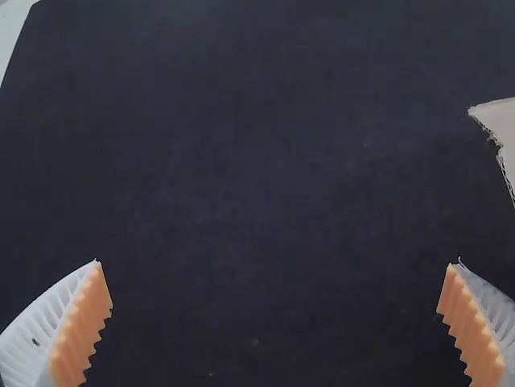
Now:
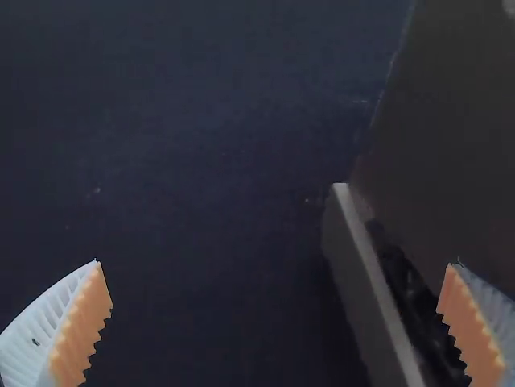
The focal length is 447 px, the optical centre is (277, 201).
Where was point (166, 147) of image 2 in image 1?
[330, 297]
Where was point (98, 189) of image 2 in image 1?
[253, 337]
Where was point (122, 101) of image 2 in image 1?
[275, 234]
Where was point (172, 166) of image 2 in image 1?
[338, 320]
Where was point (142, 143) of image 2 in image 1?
[303, 290]
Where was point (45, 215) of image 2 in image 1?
[187, 356]
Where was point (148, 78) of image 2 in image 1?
[303, 209]
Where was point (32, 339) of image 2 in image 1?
on the gripper
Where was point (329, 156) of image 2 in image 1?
hidden
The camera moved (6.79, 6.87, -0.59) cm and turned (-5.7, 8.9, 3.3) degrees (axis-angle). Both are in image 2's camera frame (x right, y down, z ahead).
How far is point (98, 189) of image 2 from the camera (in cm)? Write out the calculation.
Same point in image 1: (253, 337)
Lens distortion: too large to triangulate
Depth ≈ 28.0 cm
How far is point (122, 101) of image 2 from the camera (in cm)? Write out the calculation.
Same point in image 1: (275, 234)
Lens distortion: too large to triangulate
Depth ≈ 30.9 cm
